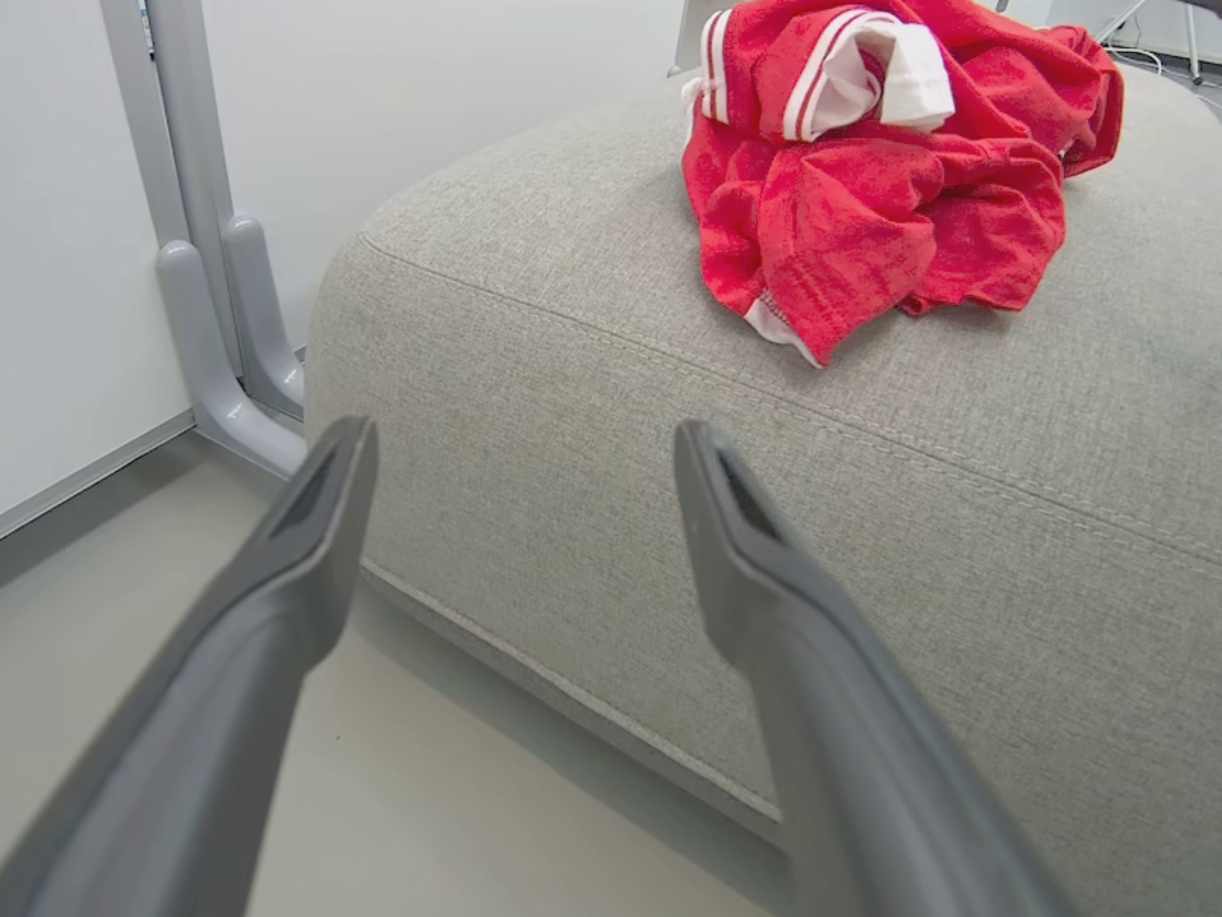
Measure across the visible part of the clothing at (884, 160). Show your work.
Actual size: about 17.8 cm
Opposite edges: (704, 56), (1052, 256)
Size in pixels = sqrt((1052 - 704)^2 + (256 - 56)^2) = 401 px
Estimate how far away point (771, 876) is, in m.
0.452
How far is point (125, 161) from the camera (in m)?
0.551
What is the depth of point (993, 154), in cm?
30.1
